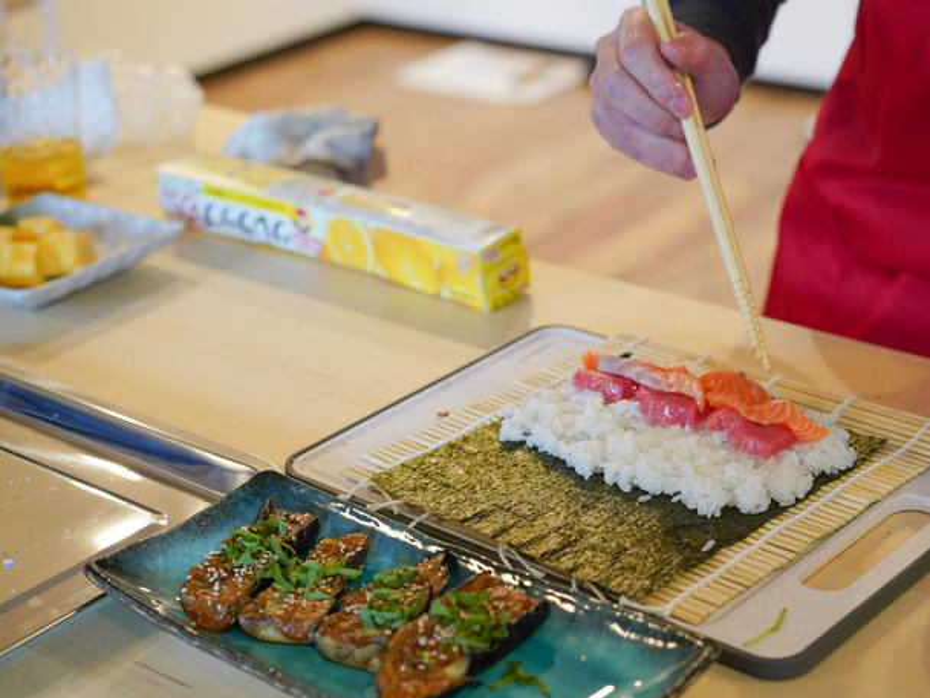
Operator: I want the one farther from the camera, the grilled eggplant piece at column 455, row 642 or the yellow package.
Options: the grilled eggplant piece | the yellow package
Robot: the yellow package
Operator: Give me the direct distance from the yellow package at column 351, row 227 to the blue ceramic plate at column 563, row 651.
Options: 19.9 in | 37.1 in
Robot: 19.9 in
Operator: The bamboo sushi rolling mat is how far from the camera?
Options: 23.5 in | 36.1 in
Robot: 36.1 in
